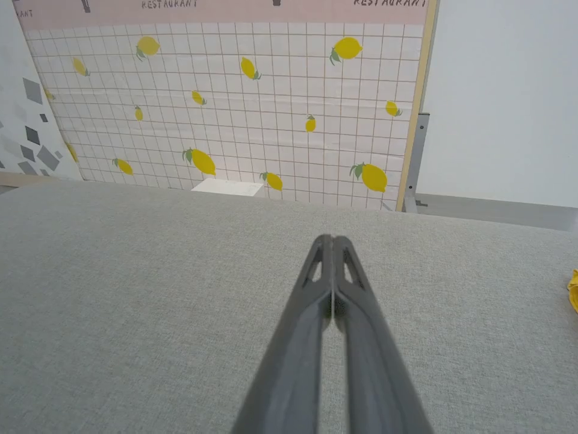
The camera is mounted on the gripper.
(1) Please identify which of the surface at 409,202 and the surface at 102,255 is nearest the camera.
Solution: It looks like the surface at 102,255 is nearer.
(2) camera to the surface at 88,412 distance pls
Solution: The camera is 21.2 centimetres from the surface at 88,412.
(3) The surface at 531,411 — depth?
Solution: I'd say 18.4 centimetres.
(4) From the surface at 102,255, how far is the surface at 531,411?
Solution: ~42.6 centimetres
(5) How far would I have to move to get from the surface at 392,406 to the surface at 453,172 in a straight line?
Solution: It's about 111.4 centimetres.
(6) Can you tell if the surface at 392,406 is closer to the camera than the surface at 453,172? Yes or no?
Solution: yes
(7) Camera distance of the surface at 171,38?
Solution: Depth: 88.2 centimetres.
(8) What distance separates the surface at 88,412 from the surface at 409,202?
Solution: It comes to 100.1 centimetres.
